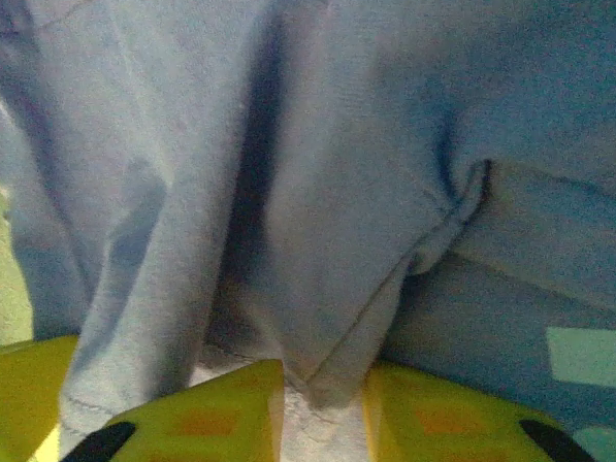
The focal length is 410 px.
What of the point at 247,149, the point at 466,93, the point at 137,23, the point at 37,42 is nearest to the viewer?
the point at 466,93

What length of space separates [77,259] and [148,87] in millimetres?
65

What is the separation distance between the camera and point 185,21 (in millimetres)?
91

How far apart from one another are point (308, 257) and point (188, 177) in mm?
29

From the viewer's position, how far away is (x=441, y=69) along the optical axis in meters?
0.060

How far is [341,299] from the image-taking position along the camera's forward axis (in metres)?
0.079

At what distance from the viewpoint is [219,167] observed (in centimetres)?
7.9

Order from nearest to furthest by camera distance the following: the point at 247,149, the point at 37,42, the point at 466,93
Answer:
the point at 466,93, the point at 247,149, the point at 37,42

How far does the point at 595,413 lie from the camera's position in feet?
0.211

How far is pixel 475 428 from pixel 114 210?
109 mm

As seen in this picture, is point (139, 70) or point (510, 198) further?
point (139, 70)

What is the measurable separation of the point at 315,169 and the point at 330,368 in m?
0.042

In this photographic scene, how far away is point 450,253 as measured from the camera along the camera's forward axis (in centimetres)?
7.0

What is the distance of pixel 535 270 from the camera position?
0.207 ft

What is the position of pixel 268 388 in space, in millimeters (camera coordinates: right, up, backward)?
(-7, -30, -77)

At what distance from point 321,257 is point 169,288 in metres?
0.032

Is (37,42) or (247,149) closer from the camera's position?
(247,149)

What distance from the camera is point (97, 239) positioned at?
128 mm

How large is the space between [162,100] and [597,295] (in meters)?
0.098

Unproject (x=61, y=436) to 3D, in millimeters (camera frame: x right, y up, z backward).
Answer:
(-68, -57, -113)

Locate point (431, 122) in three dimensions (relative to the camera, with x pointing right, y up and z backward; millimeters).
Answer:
(20, 17, -63)

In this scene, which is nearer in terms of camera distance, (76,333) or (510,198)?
(510,198)

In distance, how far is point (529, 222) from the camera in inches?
2.42
